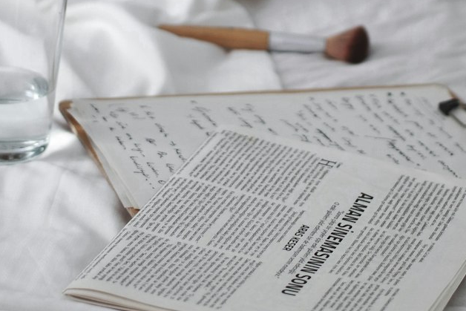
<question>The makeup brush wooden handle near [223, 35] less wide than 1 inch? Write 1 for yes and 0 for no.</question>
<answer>1</answer>
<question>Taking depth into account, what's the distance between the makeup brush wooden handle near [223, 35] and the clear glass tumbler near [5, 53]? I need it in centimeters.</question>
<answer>20.1 centimeters</answer>
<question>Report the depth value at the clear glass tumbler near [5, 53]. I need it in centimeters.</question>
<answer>96.1 centimeters</answer>
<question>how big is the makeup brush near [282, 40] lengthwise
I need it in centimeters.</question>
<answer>14.1 centimeters</answer>
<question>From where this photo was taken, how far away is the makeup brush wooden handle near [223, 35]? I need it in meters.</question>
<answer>1.119 meters</answer>
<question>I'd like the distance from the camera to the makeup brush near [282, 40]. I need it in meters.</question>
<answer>1.110 meters</answer>
